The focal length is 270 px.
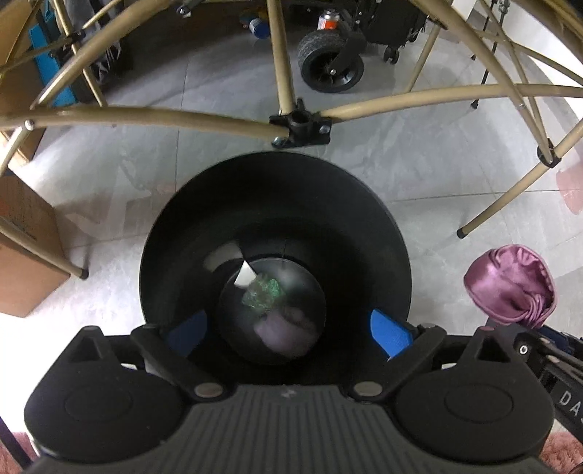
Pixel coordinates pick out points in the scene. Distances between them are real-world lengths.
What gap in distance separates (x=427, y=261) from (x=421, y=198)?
15.2 centimetres

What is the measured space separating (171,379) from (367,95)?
810 millimetres

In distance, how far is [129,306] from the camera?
17.23 inches

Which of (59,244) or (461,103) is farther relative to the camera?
(461,103)

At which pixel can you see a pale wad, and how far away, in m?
[288, 334], 0.435 m

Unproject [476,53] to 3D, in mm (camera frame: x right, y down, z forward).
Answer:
(127, -130, 118)

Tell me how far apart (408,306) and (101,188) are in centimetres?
64.8

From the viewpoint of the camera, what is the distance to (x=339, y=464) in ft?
0.12

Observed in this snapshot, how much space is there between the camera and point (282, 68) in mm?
204

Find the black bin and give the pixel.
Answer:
(275,233)

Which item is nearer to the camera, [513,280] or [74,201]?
[513,280]

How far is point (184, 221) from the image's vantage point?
0.24m

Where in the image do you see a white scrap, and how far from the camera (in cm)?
[245, 275], 45.3 cm

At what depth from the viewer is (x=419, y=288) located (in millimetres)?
494

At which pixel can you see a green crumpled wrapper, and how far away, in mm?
(263, 294), 419 mm

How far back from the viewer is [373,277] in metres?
0.27

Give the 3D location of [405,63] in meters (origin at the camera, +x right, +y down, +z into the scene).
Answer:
(0.426, -0.664, 0.782)

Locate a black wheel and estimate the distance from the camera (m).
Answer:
(330, 60), 0.577 m

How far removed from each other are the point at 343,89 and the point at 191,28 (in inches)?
28.02

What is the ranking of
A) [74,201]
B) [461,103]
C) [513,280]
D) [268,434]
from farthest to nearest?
[461,103] → [74,201] → [513,280] → [268,434]

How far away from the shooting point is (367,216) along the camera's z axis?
25.0 cm

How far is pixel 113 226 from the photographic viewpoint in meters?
0.49
